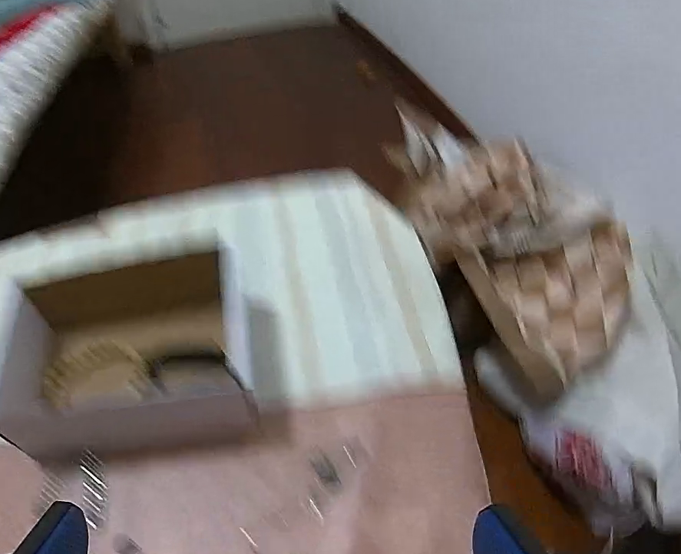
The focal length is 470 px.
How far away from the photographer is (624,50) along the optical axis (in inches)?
24.05

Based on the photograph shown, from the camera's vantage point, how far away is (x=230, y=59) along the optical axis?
1817mm

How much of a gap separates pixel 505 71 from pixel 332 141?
0.540 metres

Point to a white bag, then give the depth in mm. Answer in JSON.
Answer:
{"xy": [627, 442], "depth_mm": 523}

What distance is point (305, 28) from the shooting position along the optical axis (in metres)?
2.078

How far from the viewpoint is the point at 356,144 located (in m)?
1.324

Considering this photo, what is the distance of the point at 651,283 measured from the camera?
0.672 meters

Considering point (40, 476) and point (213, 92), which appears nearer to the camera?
point (40, 476)

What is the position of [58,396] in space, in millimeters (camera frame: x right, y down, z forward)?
(-213, 84, 305)

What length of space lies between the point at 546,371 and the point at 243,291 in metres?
0.438

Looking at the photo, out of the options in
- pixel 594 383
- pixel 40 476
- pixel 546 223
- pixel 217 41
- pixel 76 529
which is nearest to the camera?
pixel 76 529

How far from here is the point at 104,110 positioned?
5.191 ft

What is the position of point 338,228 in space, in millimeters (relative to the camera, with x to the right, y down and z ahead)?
(-1, -43, 420)

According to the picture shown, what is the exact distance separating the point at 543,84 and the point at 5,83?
111.6 centimetres

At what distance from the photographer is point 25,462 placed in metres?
0.269

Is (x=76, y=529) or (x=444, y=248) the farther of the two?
(x=444, y=248)

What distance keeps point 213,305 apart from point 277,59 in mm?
1703

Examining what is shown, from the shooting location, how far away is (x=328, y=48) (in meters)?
1.862
